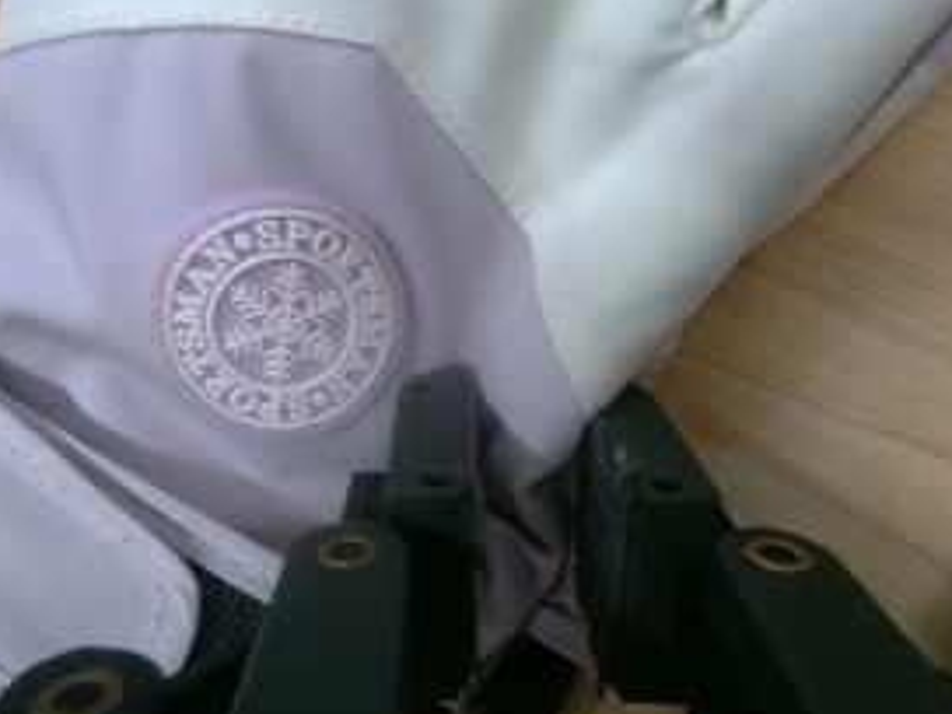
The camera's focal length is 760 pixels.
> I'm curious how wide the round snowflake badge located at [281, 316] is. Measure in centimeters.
2.7 centimetres.
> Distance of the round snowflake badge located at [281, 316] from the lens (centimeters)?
9.1 centimetres.
